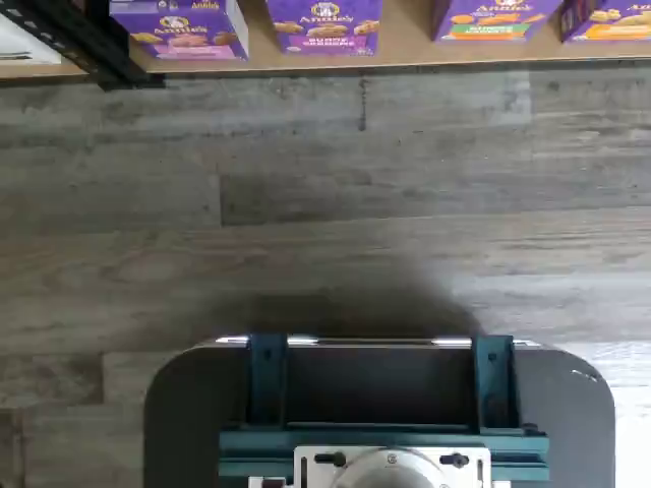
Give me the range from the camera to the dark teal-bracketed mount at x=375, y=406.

64.8 centimeters

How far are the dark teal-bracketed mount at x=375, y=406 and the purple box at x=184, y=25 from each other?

51.2 centimeters

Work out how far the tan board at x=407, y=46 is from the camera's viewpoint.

92.0 centimeters

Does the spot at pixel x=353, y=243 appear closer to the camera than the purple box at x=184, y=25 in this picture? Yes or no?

no

